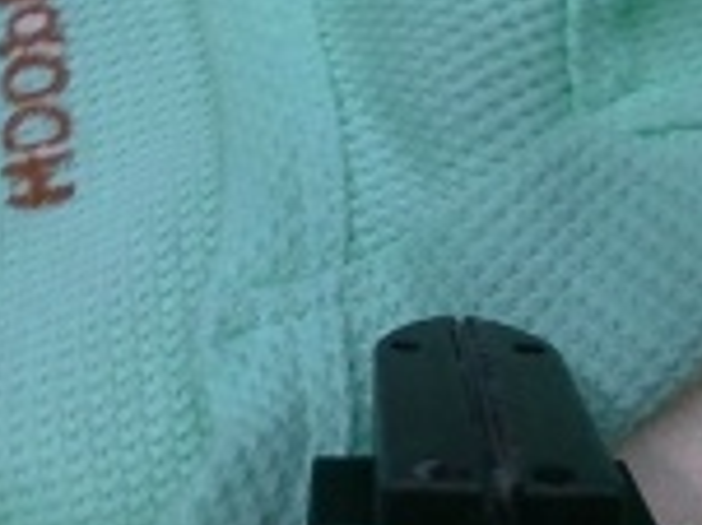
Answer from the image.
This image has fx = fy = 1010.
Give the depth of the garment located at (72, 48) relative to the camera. About 12.6 cm
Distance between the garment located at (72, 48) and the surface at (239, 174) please About 3.4 cm
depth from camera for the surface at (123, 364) About 9.6 cm
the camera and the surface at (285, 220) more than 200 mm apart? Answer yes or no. No
